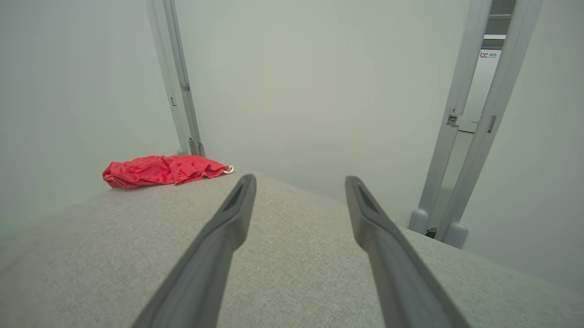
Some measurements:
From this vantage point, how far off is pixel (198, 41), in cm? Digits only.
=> 85.2
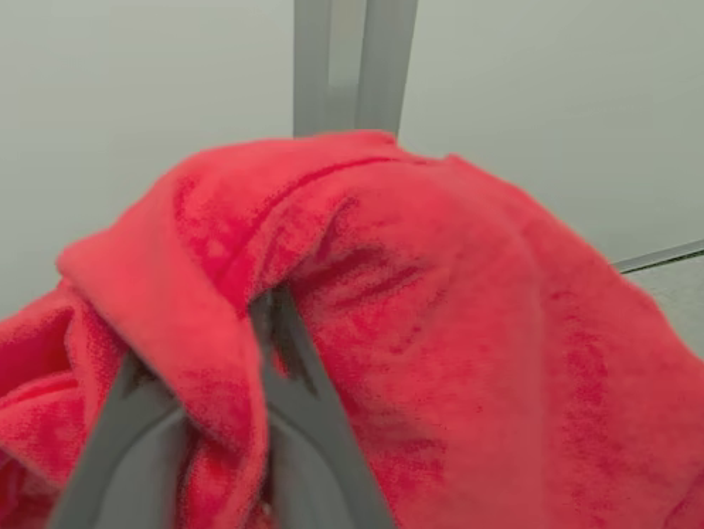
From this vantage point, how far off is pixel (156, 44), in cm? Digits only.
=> 48.2
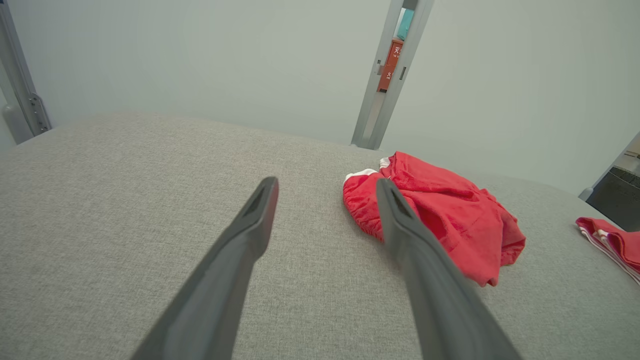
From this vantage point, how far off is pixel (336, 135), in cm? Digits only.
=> 78.1
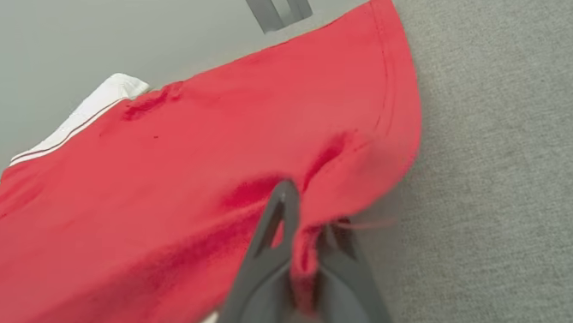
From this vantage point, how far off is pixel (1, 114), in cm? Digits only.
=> 89.2
